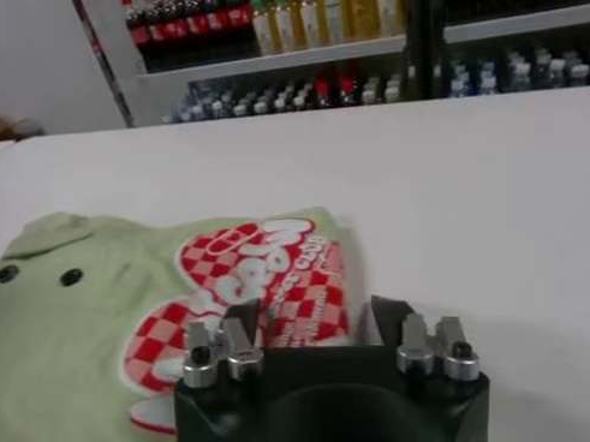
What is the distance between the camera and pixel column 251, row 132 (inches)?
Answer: 19.7 in.
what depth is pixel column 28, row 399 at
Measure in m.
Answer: 0.229 m.
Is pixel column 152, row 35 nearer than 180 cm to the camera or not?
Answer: Yep.
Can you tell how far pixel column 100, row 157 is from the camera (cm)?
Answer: 54.3 cm.
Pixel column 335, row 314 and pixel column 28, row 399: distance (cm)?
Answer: 18.2 cm.
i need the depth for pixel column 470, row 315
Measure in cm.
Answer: 21.5 cm.
